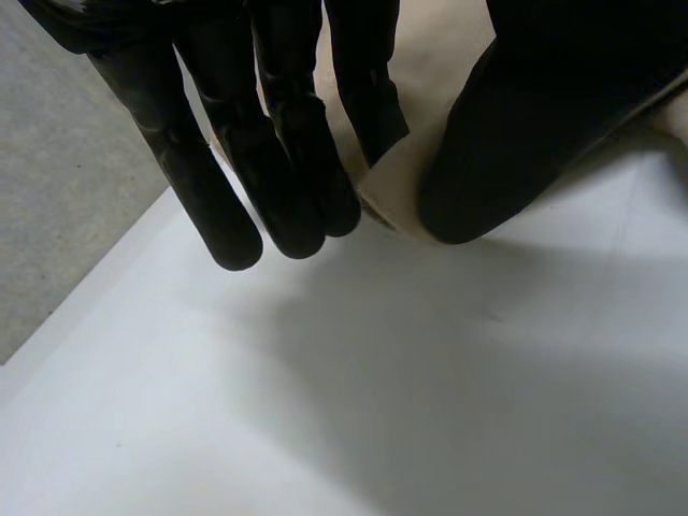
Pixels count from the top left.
What's the camera's distance to the spot at (266, 356) (millimetres)? Leave out the unit. -> 156
What's the camera's distance to the spot at (27, 225) (millimetres)? Leave out the unit. -> 463
What's the camera's distance to the spot at (311, 385) (millimetres)? Leave out the unit. -> 135
